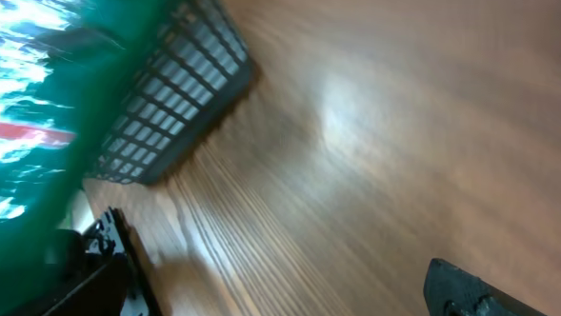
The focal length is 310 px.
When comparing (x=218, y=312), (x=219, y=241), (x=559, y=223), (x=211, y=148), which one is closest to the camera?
(x=559, y=223)

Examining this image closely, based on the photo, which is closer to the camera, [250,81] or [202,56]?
[202,56]

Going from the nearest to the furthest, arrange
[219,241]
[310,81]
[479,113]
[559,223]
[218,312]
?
[559,223], [479,113], [218,312], [219,241], [310,81]

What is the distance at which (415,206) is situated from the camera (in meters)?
0.365

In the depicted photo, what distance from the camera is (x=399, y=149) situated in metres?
0.399

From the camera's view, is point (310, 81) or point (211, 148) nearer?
point (310, 81)

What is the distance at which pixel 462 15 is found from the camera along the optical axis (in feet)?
1.429

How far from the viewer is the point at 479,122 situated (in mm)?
370

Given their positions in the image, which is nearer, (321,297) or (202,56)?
(321,297)

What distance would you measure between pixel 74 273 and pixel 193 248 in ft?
0.520

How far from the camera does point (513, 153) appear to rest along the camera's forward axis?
34.1 centimetres

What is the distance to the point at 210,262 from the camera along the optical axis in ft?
1.497

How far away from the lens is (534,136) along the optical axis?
13.34 inches

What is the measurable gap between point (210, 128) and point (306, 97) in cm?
18.8

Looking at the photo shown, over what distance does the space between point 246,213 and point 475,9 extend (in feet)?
1.430

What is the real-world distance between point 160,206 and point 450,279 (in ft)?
1.761

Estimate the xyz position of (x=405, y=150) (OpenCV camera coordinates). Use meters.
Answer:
(0.159, -0.009, 0.395)

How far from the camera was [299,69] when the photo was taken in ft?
1.744

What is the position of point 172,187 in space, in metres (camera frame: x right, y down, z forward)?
(-0.194, 0.054, 0.553)

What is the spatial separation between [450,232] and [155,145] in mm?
452

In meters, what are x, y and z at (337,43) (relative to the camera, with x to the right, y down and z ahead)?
(0.095, -0.192, 0.518)

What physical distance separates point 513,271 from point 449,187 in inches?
3.98

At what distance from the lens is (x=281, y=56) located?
0.562m
